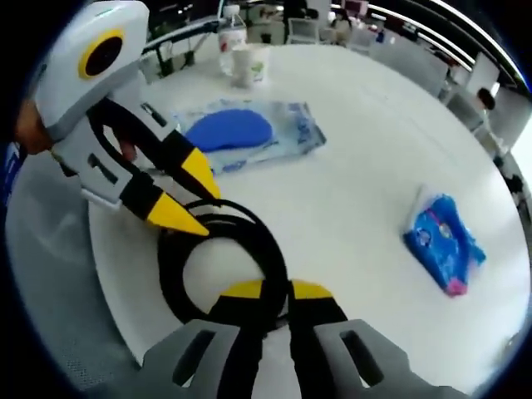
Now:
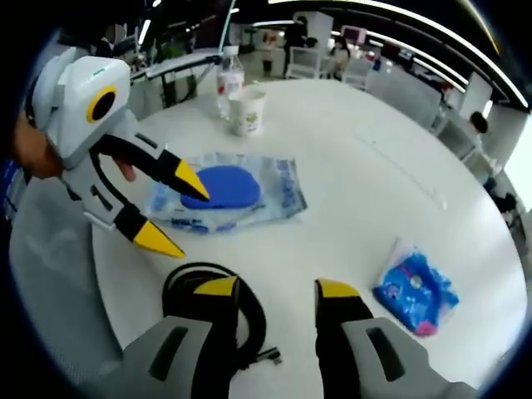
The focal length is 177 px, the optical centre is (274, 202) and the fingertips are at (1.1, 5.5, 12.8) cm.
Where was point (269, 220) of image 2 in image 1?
[284, 156]
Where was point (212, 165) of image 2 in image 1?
[217, 110]
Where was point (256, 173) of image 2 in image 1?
[266, 114]
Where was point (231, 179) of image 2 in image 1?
[239, 121]
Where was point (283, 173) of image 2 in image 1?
[295, 113]
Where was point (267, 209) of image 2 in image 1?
[280, 146]
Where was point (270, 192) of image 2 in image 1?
[283, 131]
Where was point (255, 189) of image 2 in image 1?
[266, 127]
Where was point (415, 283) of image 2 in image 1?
[444, 231]
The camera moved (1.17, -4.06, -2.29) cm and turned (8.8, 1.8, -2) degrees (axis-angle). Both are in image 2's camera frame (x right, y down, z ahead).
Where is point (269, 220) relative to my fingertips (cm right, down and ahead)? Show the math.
Match in image 1: (284, 156)
Lens distortion: small
Corrected for the turn = (284, 156) rotated by (-8.8, -1.8, 2) degrees = (279, 184)
Parallax in y = 184 - 220 = -36 px
Pixels from centre = 184 - 202 = -18 px
Depth = (focal length · move down - pixels from centre · move ahead) / parallax = (177 · (-4.06) - (-18) · (-2.29)) / (-36) = (-718.62 - 41.22) / (-36) = -759.84 / (-36) = 21.1 cm
Right of the camera = (x - centre x) · depth / focal length = (269 - 274) · 21.1 / 177 = -0.6 cm
Down from the camera = (y - centre y) · depth / focal length = (220 - 202) · 21.1 / 177 = 2.1 cm
Offset = (right, down, depth) - fingertips = (-0.6, 2.1, 21.1) - (1.1, 5.5, 12.8) = (-1.7, -3.4, 8.3) cm
Would the fingertips close on that exact spot? no
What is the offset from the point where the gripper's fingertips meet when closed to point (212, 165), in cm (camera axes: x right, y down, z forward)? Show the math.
Match in image 1: (217, 110)
Lens distortion: too large to triangulate
Depth by eye ≈ 25.6 cm
Right of the camera ≈ -9.5 cm
Down from the camera ≈ -5.8 cm
Offset = (right, down, depth) - fingertips = (-9.5, -5.8, 25.6) - (1.1, 5.5, 12.8) = (-10.6, -11.3, 12.8) cm
Would the fingertips close on that exact spot? no
